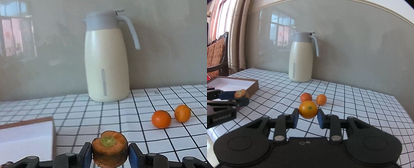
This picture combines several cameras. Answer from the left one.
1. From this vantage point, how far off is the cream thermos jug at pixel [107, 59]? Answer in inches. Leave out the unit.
19.1
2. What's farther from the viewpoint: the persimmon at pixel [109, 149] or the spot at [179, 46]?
spot at [179, 46]
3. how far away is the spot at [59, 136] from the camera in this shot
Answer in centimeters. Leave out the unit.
36.0
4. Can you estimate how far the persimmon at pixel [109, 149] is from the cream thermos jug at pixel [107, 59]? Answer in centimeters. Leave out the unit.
36.9
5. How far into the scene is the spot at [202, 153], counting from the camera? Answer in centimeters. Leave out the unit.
24.7
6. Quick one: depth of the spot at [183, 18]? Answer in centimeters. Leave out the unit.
55.3
